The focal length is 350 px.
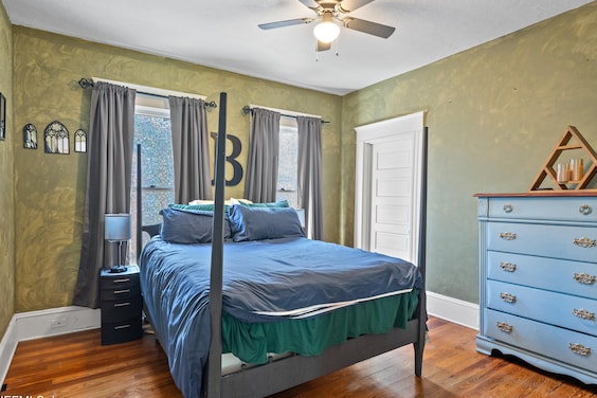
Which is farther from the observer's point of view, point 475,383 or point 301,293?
point 475,383

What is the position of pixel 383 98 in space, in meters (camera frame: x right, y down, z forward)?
(1.03, -1.21, 4.23)

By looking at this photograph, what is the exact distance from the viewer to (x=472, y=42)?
10.5ft

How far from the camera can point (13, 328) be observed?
2701 millimetres

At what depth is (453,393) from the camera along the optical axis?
7.14ft

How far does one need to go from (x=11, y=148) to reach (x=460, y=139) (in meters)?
3.93

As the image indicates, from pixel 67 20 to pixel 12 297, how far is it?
228cm

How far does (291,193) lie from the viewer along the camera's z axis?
178 inches

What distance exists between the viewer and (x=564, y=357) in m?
2.32

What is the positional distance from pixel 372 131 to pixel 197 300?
3.37 meters

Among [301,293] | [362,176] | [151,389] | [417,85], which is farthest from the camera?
[362,176]

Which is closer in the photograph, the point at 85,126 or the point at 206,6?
the point at 206,6

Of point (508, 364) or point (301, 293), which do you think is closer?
point (301, 293)

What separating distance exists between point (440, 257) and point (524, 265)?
105 cm

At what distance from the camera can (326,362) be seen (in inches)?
75.8

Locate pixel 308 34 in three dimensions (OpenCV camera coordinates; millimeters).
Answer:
(86, -1442, 3046)

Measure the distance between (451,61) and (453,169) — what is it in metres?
1.07

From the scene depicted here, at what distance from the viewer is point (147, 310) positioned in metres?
2.68

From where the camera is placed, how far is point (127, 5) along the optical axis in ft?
8.39

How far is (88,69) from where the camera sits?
10.3ft

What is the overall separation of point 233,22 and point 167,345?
244 centimetres

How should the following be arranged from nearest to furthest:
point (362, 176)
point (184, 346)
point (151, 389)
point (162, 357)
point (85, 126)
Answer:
point (184, 346) → point (151, 389) → point (162, 357) → point (85, 126) → point (362, 176)

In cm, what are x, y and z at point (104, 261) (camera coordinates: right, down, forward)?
(-174, 56, 310)
